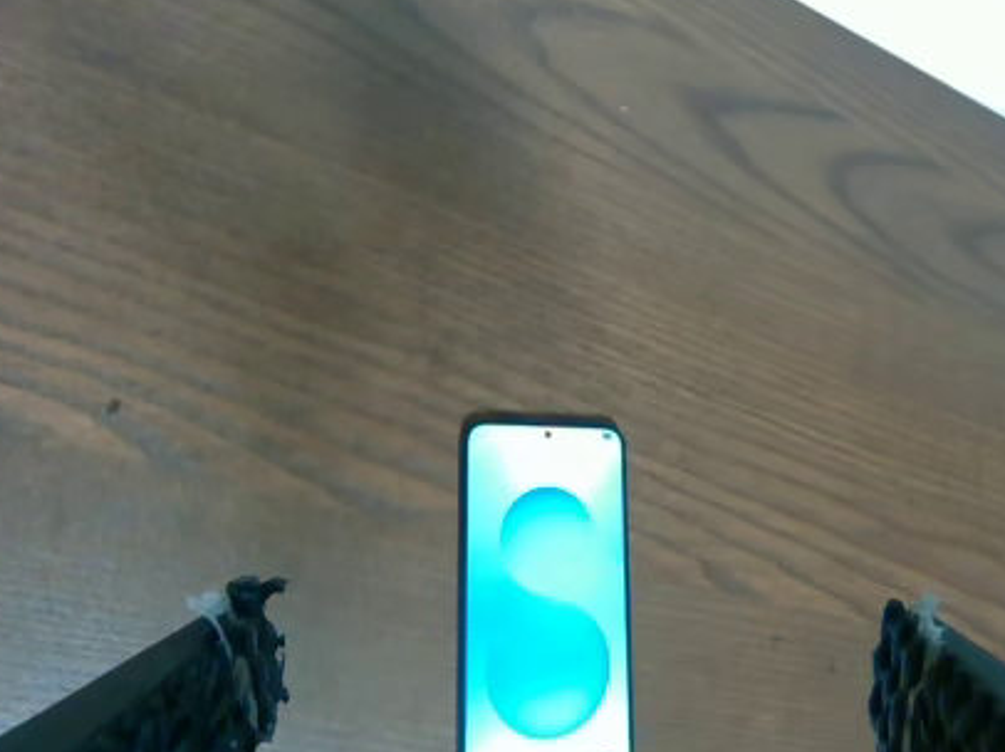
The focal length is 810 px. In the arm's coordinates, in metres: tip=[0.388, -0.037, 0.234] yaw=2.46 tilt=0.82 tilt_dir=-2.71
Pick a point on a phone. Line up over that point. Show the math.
Phone: at (545, 594)
Where the gripper would land: (307, 606)
Offset right in the picture ≈ 0.094 m
Offset up in the picture ≈ 0.004 m
Picture right, in the arm's axes = (cos(yaw), sin(yaw)) = (cos(2.46), sin(2.46)) = (-0.777, 0.630)
Picture up, in the arm's axes = (-sin(yaw), cos(yaw)) = (-0.630, -0.777)
Move = offset right · picture right + offset up · picture up = 0.094 · (-0.777, 0.630) + 0.004 · (-0.630, -0.777) = (-0.076, 0.056) m
New position = tip + move = (0.388, -0.037) + (-0.076, 0.056) = (0.312, 0.019) m
Distance to move = √((-0.076)² + 0.056²) = 0.094 m
Already lined up (within 0.02 m)? 0.094 ≥ 0.02, so no
